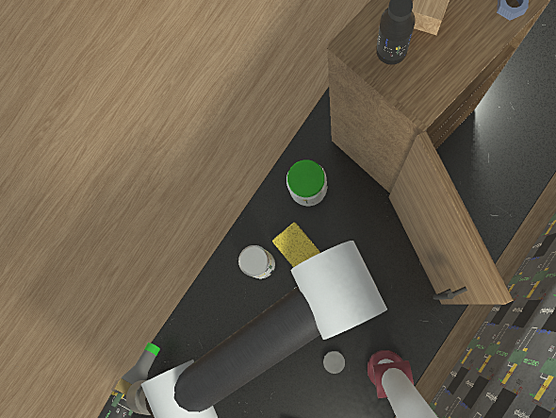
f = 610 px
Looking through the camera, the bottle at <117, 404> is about 1.24 metres away.
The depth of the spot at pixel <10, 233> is 2.20 metres.
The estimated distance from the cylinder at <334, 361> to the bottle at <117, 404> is 0.46 metres.
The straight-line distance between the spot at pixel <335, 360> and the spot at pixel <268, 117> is 1.07 metres.
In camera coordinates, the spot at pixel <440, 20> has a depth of 0.86 metres.
